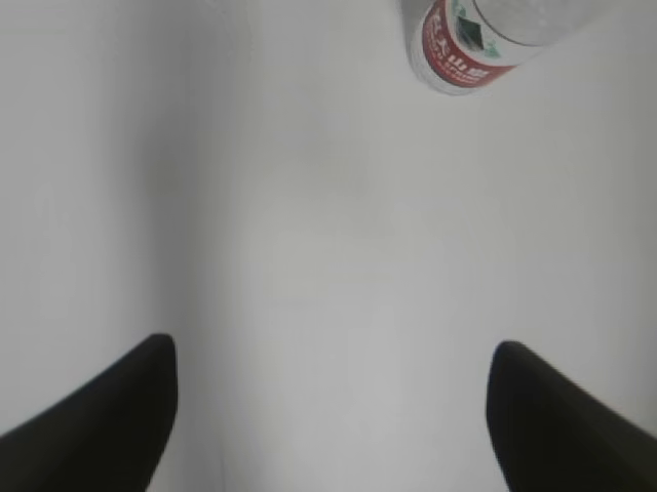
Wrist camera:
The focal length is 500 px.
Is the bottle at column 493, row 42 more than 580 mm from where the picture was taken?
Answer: no
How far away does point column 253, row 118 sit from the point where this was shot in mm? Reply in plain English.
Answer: Depth: 351 mm.
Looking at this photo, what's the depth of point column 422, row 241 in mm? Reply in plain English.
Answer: Roughly 359 mm.
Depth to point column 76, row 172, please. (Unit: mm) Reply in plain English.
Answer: Approximately 345 mm.
